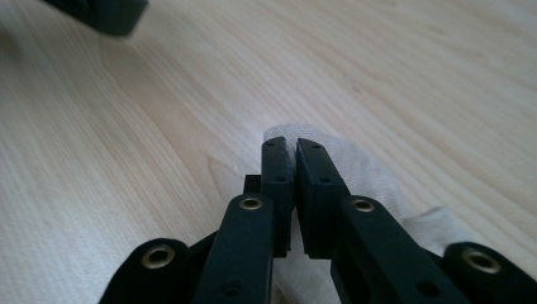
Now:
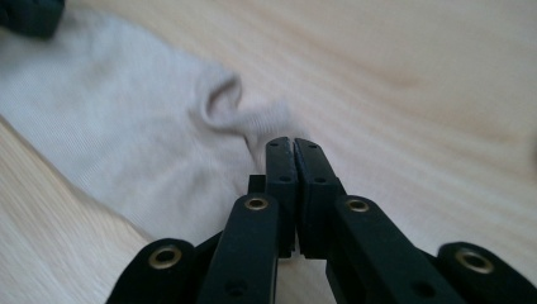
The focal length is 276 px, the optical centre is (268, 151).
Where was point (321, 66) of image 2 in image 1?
[472, 194]
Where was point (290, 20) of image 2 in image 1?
[435, 136]
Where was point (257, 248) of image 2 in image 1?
on the gripper
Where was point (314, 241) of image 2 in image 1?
on the gripper
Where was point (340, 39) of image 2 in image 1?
[485, 165]
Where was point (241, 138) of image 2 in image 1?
hidden
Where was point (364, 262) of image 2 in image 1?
on the gripper
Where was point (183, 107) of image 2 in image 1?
hidden
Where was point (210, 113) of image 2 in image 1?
hidden
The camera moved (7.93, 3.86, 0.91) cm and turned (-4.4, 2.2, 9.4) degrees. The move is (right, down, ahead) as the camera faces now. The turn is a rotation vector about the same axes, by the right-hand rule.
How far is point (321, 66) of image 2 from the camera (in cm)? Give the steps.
In image 1: (472, 194)
Lens distortion: small
With the camera's turn undone = (472, 194) rotated by (4.4, -2.2, -9.4) degrees = (458, 140)
Disparity in x = 458 - 321 = 137 px
Pixels from centre = 458 - 268 = 190 px
Depth = (focal length * move right - pixels from centre * move ahead) / disparity = (276 * 7.93 - 190 * 0.91) / 137 = (2188.68 - 172.9) / 137 = 2015.78 / 137 = 14.7 cm
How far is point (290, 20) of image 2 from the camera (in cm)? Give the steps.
In image 1: (435, 136)
Lens distortion: small
With the camera's turn undone = (435, 136) rotated by (4.4, -2.2, -9.4) degrees = (416, 89)
Disparity in x = 416 - 290 = 126 px
Pixels from centre = 416 - 268 = 148 px
Depth = (focal length * move right - pixels from centre * move ahead) / disparity = (276 * 7.93 - 148 * 0.91) / 126 = (2188.68 - 134.68) / 126 = 2054 / 126 = 16.3 cm
